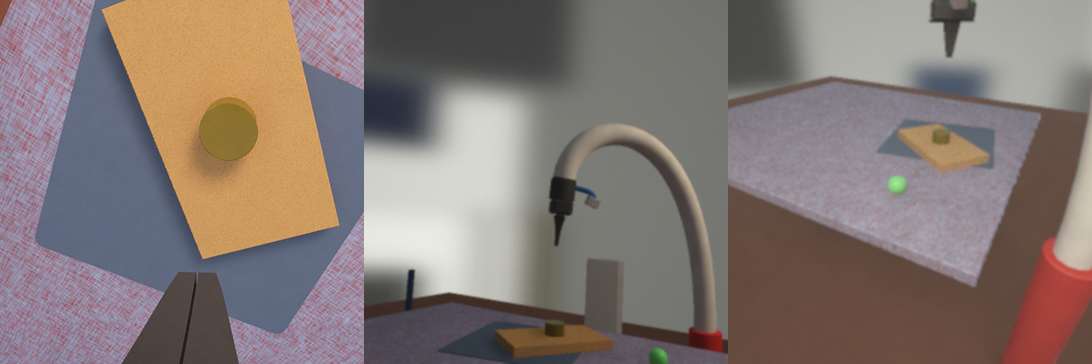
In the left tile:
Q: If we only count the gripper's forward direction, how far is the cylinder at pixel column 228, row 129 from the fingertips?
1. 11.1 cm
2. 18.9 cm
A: 2
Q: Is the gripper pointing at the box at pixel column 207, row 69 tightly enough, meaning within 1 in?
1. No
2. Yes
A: 1
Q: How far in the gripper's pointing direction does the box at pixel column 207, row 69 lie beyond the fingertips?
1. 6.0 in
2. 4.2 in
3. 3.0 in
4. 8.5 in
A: 4
